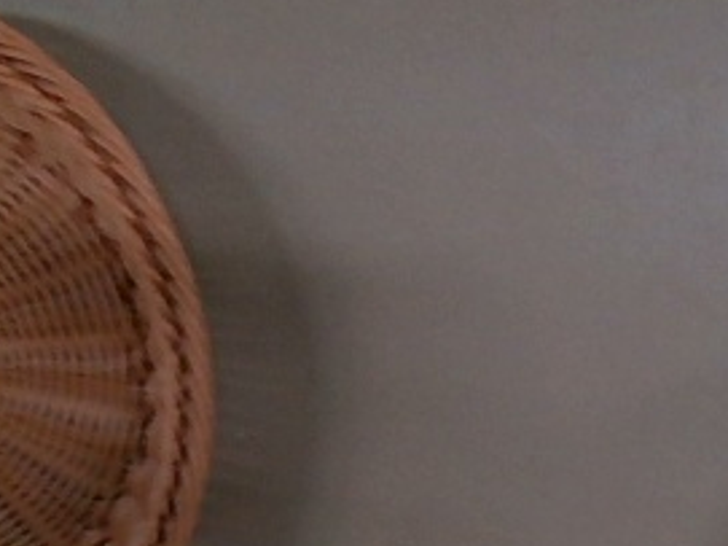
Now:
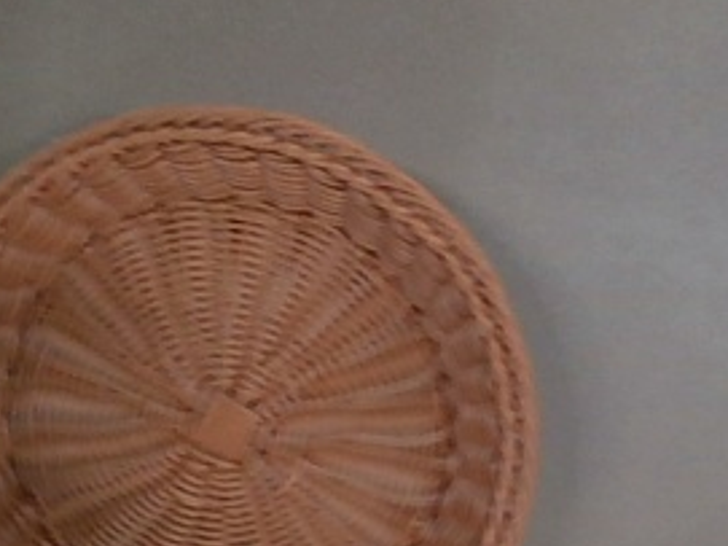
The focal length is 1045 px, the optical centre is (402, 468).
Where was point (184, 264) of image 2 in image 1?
out of view
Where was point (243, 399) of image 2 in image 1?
out of view
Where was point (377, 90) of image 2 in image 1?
out of view
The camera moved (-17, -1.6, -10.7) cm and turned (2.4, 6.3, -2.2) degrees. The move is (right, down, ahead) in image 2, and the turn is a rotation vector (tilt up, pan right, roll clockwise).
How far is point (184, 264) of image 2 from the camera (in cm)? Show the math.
In image 1: out of view, so can't triangulate
Depth: about 49.3 cm
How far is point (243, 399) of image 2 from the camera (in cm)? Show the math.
In image 1: out of view, so can't triangulate
Depth: about 50.6 cm
